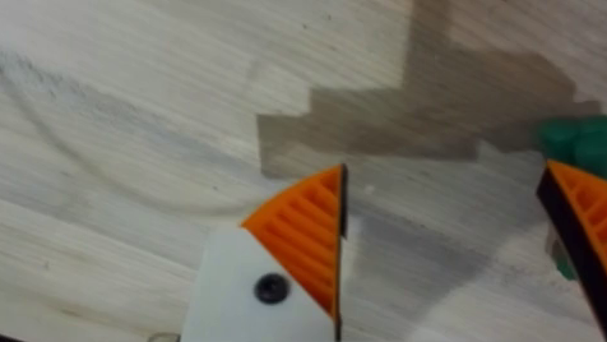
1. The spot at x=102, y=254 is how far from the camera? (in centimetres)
26.5cm, roughly.
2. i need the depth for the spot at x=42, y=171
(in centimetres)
Depth: 24.3cm.
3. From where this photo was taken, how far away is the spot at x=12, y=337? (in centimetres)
It's about 30.8cm away.
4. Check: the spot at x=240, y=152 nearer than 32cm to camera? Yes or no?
yes
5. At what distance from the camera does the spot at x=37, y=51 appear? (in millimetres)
Somewhere near 212mm.
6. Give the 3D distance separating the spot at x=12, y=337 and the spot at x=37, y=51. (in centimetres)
My estimate is 20.0cm.
